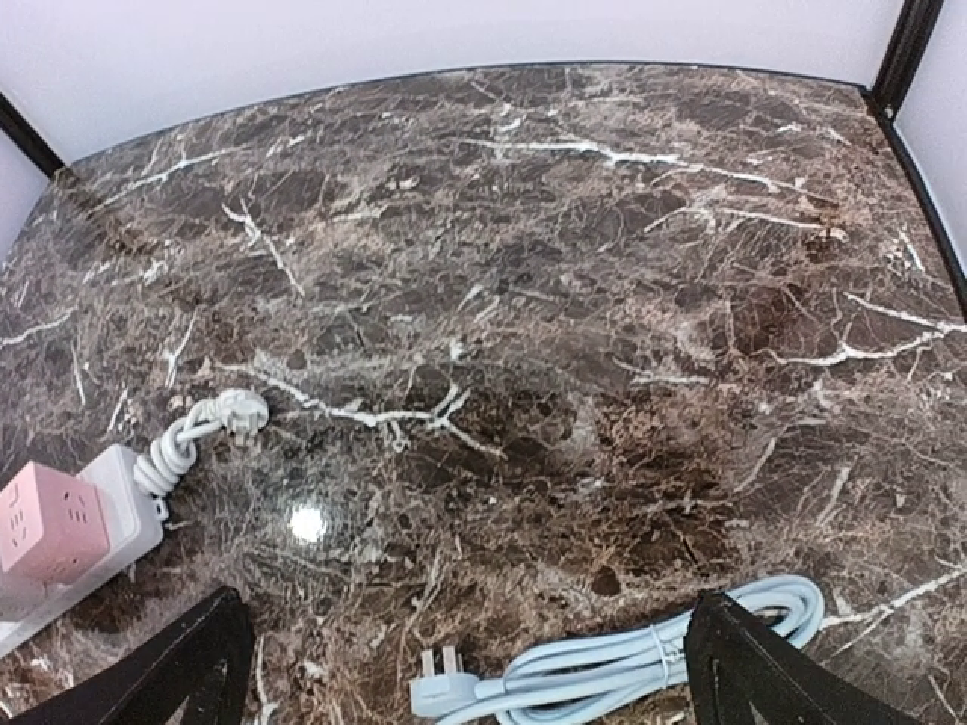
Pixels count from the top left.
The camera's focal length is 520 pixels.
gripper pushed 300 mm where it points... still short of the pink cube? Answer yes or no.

No.

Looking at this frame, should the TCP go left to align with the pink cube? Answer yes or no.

Yes.

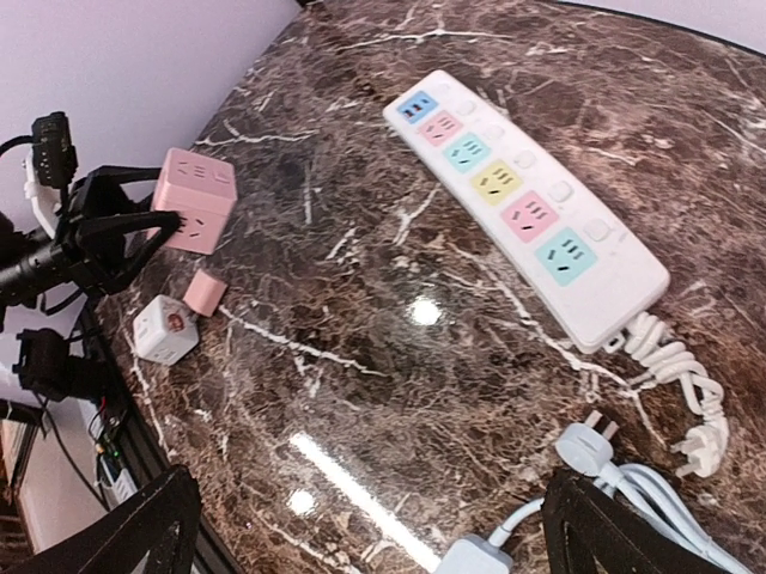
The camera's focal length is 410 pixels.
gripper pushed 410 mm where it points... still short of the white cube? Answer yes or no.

No.

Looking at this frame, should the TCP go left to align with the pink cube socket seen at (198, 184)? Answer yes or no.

Yes.

